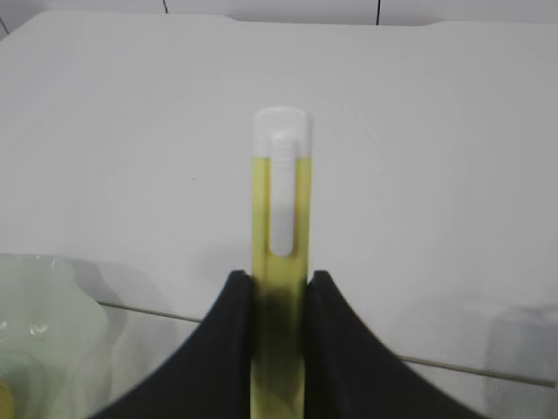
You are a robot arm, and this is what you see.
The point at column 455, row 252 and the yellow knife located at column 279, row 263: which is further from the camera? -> point at column 455, row 252
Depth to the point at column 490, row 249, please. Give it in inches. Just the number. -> 15.8
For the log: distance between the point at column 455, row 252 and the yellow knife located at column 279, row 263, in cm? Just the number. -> 33.9
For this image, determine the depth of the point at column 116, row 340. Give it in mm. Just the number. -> 369
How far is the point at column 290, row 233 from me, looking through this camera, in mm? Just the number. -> 106
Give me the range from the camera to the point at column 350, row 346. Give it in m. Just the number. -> 0.080
